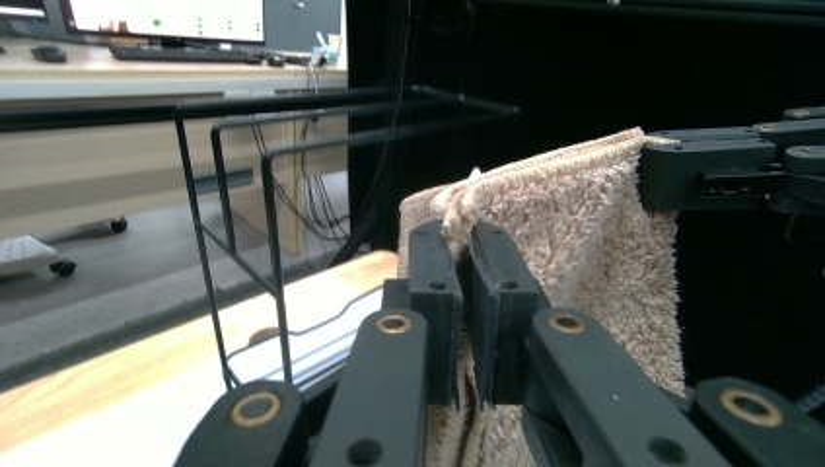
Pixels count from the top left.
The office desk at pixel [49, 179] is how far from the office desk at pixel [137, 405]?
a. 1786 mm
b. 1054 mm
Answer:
b. 1054 mm
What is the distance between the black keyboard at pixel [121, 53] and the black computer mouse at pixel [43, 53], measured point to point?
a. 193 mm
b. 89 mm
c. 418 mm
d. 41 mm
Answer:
a. 193 mm
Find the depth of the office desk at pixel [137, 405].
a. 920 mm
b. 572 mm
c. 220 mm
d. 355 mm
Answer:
d. 355 mm
